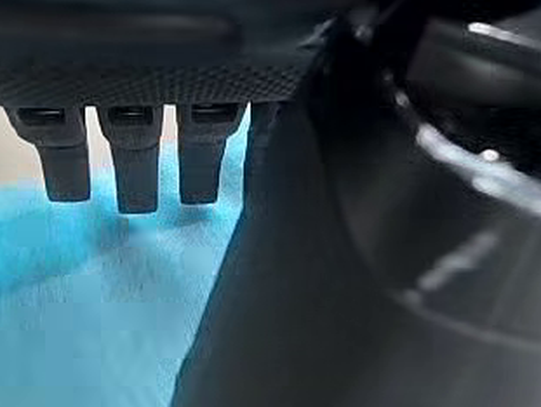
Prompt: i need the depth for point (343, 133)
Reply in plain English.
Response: The camera sees point (343, 133) at a depth of 6.4cm.

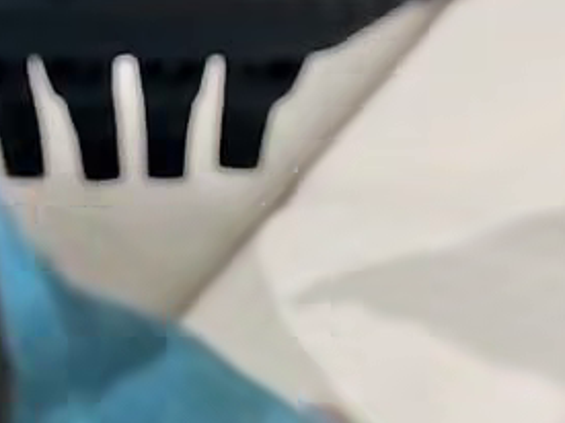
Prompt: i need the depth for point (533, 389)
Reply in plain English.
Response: The camera sees point (533, 389) at a depth of 22.7cm.

